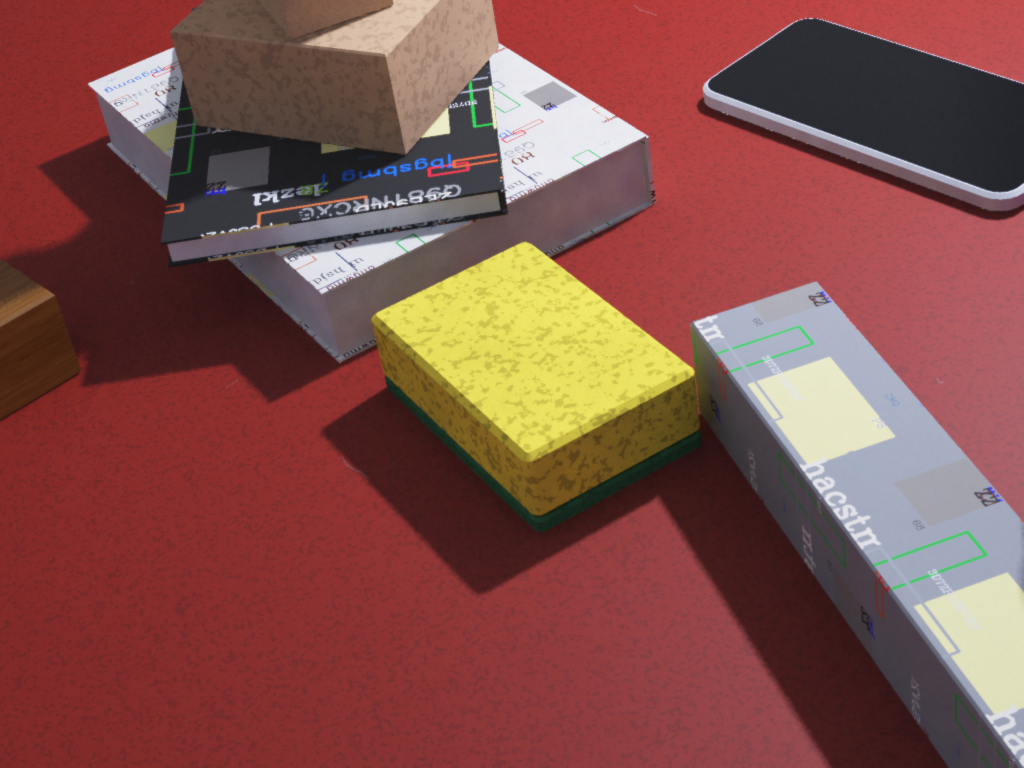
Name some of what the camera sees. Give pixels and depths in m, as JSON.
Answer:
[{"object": "phone", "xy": [884, 109], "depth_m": 0.749}]

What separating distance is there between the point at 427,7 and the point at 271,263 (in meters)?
0.109

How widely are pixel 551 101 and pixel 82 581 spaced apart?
0.860 feet

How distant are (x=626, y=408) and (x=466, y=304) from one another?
0.080 m

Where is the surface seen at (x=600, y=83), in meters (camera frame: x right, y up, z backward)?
(0.037, 0.125, -0.812)

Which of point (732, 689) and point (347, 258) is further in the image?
point (347, 258)

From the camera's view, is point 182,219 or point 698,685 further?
point 182,219

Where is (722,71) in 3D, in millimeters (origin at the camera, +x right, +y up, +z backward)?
(85, 127, -789)

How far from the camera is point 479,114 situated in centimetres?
72.4

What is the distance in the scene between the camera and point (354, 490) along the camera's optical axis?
63.2cm

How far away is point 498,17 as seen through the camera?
2.852 feet

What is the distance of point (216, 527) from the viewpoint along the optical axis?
62.7cm

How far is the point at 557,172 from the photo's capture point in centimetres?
70.6

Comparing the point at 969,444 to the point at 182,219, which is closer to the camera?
the point at 969,444

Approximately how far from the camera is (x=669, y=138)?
77.1 centimetres

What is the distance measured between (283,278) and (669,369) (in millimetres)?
167

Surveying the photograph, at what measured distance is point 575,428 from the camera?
590mm

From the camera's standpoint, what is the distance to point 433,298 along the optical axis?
0.653 metres
